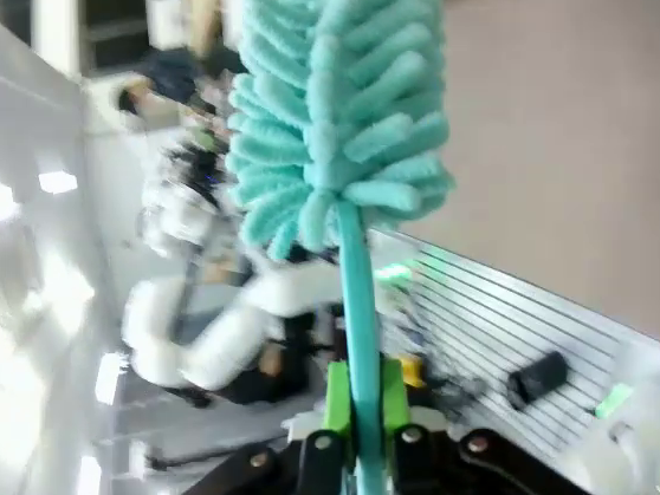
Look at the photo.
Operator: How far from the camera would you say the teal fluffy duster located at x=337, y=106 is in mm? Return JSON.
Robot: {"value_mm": 143}
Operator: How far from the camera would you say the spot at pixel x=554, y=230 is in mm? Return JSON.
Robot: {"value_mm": 467}
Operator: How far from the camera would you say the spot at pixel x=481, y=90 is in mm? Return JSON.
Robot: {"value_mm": 527}
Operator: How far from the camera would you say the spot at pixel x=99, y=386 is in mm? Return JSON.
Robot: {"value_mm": 4012}
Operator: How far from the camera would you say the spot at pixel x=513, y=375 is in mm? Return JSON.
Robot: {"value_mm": 641}
